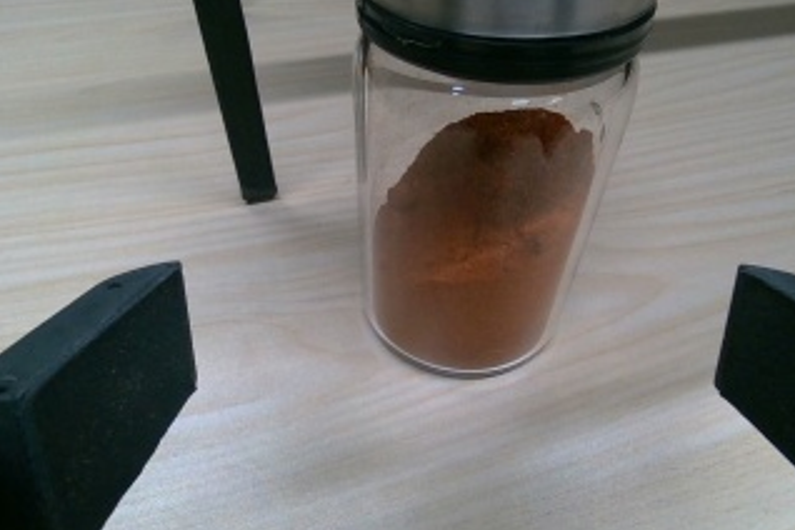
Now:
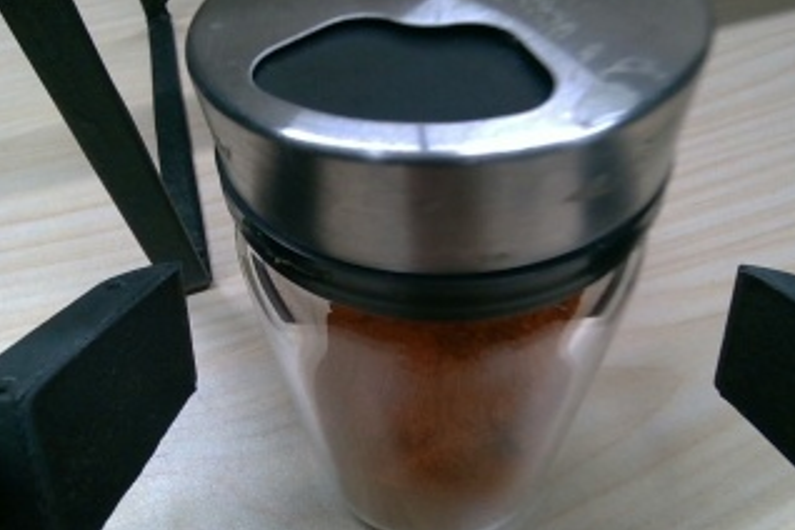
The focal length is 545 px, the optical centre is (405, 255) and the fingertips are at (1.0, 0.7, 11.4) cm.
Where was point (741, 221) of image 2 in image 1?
[723, 182]
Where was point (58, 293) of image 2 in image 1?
[144, 195]
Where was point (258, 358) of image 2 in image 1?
[316, 249]
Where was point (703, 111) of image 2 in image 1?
[696, 102]
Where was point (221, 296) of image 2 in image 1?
[284, 205]
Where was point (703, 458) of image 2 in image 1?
[681, 339]
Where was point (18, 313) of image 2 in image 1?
[113, 208]
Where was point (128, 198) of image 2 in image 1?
[235, 104]
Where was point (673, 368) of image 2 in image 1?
[659, 278]
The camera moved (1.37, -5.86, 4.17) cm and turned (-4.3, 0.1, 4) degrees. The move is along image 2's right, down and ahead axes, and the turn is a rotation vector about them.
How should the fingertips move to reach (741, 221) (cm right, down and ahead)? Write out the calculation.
In image 1: (723, 182)
Lens distortion: small
Without the rotation = (723, 182) rotated by (4.3, -0.1, -4) degrees = (719, 118)
Disparity in y = 118 - 221 = -103 px
Pixels from centre = 118 - 255 = -137 px
Depth = (focal length × move down - pixels from centre × move ahead) / disparity = (545 × (-5.86) - (-137) × 4.17) / (-103) = (-3193.7 - (-571.29)) / (-103) = -2622.41 / (-103) = 25.5 cm
Right of the camera = (x - centre x) × depth / focal length = (741 - 405) × 25.5 / 545 = 15.7 cm
Down from the camera = (y - centre y) × depth / focal length = (221 - 255) × 25.5 / 545 = -1.6 cm
From the fingertips = (right, down, depth) - fingertips = (15.7, -1.6, 25.5) - (1.0, 0.7, 11.4) = (14.7, -2.3, 14.1) cm
Between the fingers? no
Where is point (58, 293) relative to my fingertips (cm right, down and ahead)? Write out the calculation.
In image 1: (144, 195)
Lens distortion: small
Without the rotation = (144, 195) rotated by (4.3, -0.1, -4) degrees = (135, 172)
Disparity in y = 172 - 293 = -121 px
Pixels from centre = 172 - 255 = -83 px
Depth = (focal length × move down - pixels from centre × move ahead) / disparity = (545 × (-5.86) - (-83) × 4.17) / (-121) = (-3193.7 - (-346.11)) / (-121) = -2847.59 / (-121) = 23.5 cm
Right of the camera ≈ -15.1 cm
Down from the camera ≈ 1.7 cm
From the fingertips = (right, down, depth) - fingertips = (-15.1, 1.7, 23.5) - (1.0, 0.7, 11.4) = (-16.1, 1.0, 12.1) cm
Between the fingers? no
